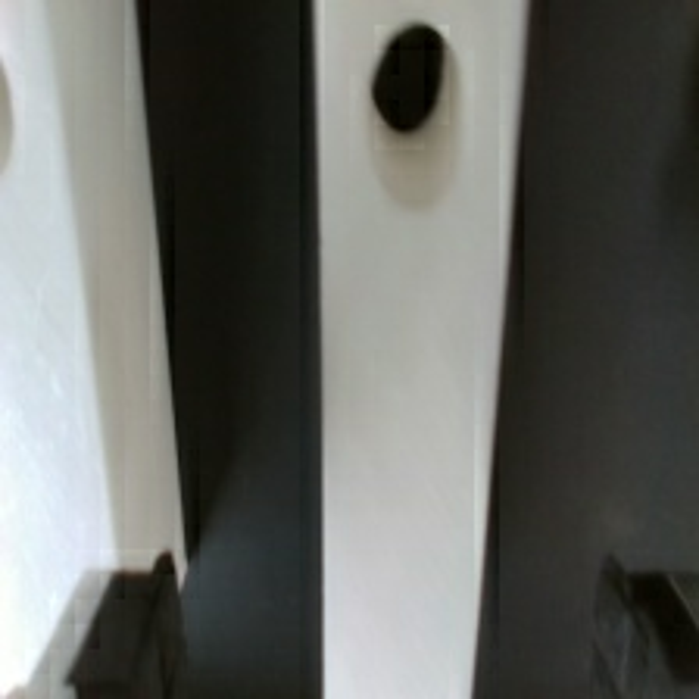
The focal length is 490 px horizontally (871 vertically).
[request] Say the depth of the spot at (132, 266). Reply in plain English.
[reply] 10 cm.
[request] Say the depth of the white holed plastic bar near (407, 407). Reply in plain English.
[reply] 9 cm.
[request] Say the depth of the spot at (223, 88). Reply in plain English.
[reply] 10 cm.
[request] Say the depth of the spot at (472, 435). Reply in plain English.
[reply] 9 cm.
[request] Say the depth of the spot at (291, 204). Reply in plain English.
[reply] 11 cm.
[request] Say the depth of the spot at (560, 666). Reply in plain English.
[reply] 14 cm.
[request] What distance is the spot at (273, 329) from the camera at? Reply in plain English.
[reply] I'd say 11 cm.
